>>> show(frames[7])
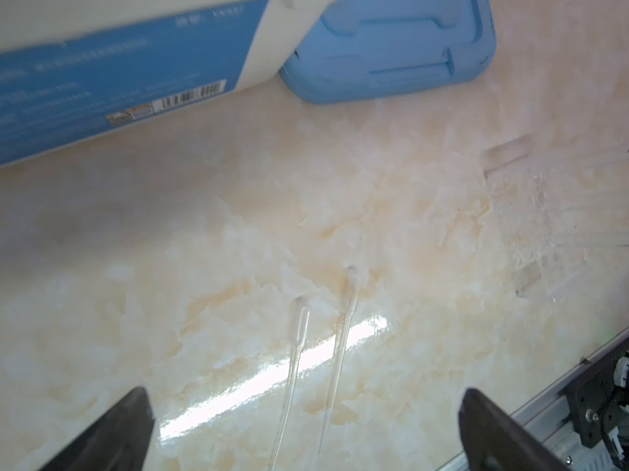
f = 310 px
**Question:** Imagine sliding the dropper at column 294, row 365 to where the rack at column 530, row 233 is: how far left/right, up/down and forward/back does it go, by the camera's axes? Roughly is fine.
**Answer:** Right by 26 cm; up by 10 cm; forward by 10 cm.

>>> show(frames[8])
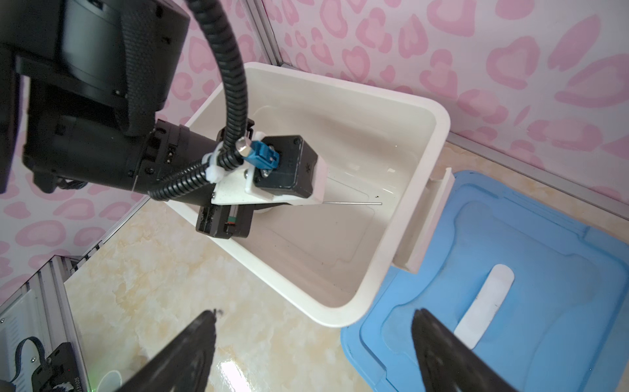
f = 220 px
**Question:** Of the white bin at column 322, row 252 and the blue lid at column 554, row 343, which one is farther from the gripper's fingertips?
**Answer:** The blue lid.

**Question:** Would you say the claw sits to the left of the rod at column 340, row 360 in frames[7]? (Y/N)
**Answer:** Y.

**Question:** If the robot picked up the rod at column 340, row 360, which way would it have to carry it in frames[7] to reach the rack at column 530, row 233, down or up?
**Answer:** Up.

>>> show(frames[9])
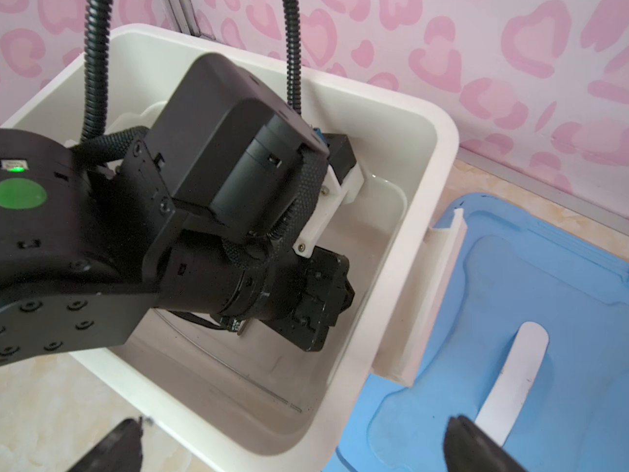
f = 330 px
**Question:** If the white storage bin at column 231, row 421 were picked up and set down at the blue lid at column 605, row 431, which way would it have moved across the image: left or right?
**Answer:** Right.

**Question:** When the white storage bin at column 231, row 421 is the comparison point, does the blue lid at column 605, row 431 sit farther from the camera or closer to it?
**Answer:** Farther.

